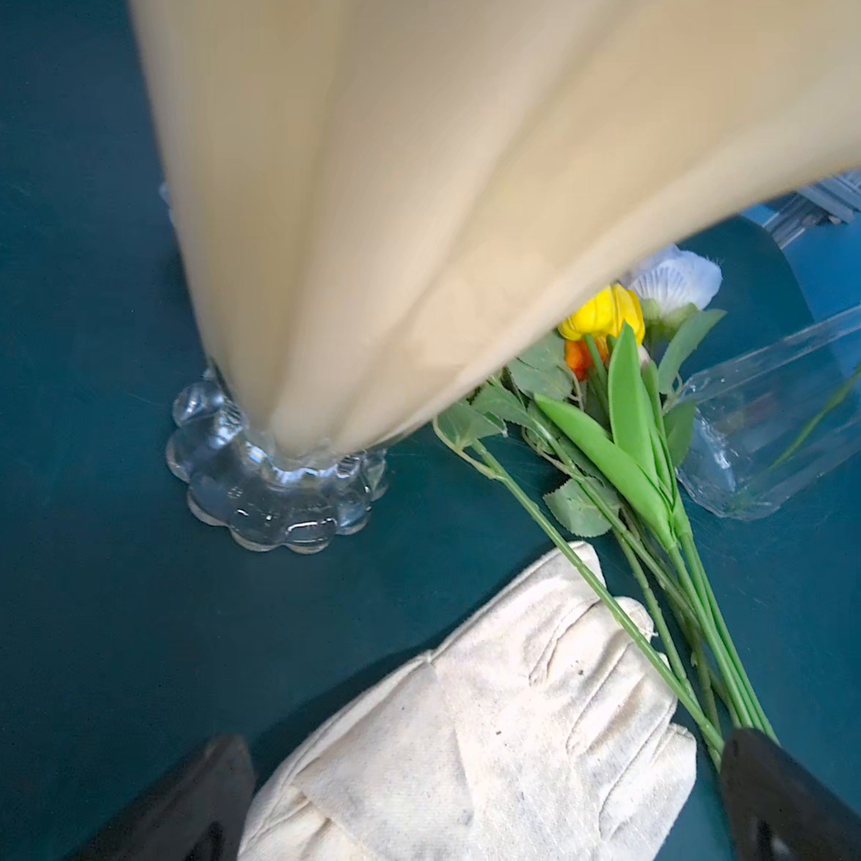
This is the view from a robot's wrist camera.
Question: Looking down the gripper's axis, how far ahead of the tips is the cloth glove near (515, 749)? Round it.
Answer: 7 centimetres forward.

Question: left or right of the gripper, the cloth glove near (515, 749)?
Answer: Should be right.

